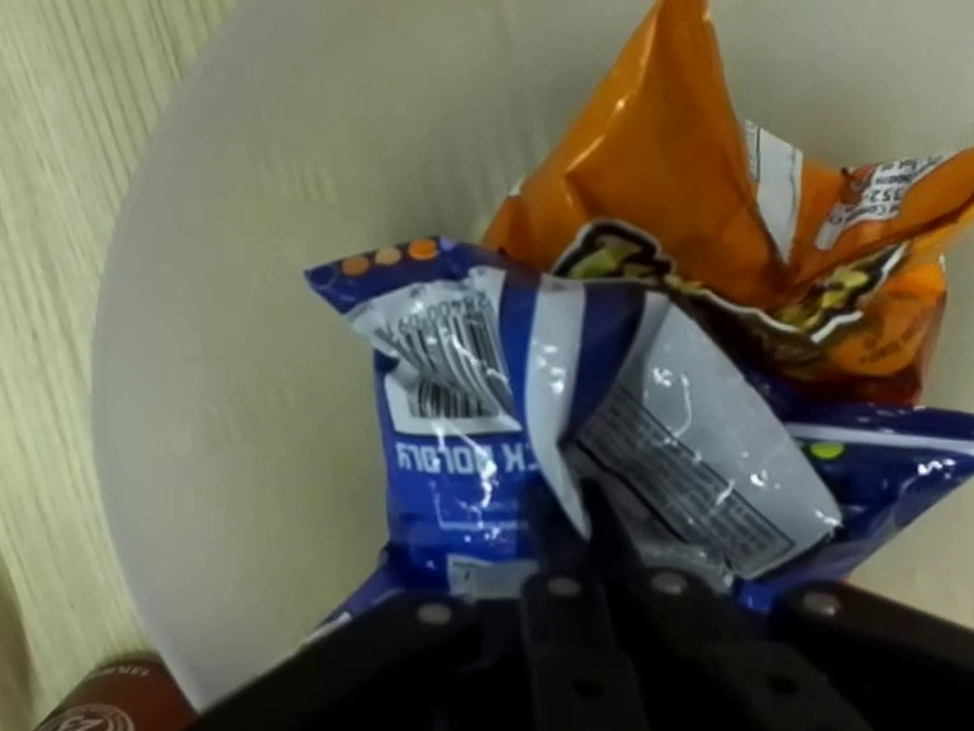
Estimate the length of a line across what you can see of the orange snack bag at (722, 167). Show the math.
Physical span ≈ 7.1 cm
Edges: (586, 107), (944, 267)
Apparent span = sqrt((944 - 586)^2 + (267 - 107)^2) = 392 px
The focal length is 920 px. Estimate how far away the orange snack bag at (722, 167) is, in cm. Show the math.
Distance from the camera = focal length * physical span / apparent span = 920 * 7.1 / 392 = 16.7 cm
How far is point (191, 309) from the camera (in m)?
0.18
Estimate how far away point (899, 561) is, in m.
0.24
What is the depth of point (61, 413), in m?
0.27
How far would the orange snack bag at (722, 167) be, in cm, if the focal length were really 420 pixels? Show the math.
Distance from the camera = focal length * physical span / apparent span = 420 * 7.1 / 392 = 7.6 cm
